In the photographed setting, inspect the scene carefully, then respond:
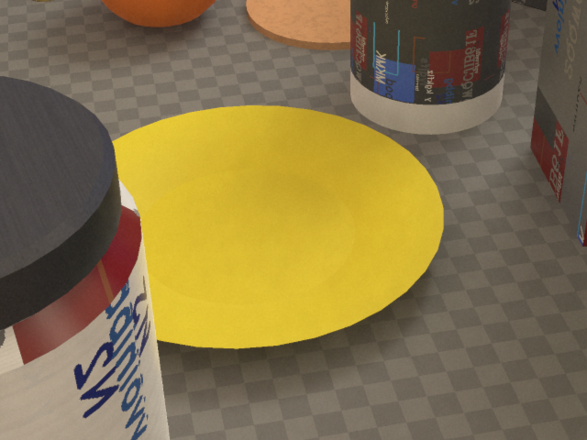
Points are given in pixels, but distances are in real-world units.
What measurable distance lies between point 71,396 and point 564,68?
277 millimetres

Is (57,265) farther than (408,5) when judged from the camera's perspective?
No

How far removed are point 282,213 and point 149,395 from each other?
0.211 meters

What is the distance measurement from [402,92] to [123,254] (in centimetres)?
28.3

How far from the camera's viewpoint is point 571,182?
44.5 centimetres

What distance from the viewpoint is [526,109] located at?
0.519 metres

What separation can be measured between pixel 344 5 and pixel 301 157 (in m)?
0.143

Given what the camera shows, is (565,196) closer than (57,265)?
No

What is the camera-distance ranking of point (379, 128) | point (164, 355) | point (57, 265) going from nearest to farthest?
point (57, 265) < point (164, 355) < point (379, 128)

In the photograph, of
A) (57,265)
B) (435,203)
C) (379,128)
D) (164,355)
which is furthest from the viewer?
(379,128)

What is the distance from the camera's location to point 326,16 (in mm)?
585

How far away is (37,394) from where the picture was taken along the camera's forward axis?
0.708ft

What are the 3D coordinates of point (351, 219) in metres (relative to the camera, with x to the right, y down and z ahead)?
(0.023, 0.000, 0.452)

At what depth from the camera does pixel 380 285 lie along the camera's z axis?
408 millimetres

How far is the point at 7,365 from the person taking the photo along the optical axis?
20.9 centimetres

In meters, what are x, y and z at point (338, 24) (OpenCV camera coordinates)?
(0.022, -0.097, 0.578)

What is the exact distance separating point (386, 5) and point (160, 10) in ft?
0.433

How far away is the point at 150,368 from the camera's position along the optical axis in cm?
25.0

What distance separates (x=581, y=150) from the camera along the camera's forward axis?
0.430 meters

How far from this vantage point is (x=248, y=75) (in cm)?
54.9

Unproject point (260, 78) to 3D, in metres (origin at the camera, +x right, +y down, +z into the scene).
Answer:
(-0.016, -0.066, 0.546)

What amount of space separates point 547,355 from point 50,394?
8.73 inches

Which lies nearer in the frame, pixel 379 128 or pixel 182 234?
pixel 182 234
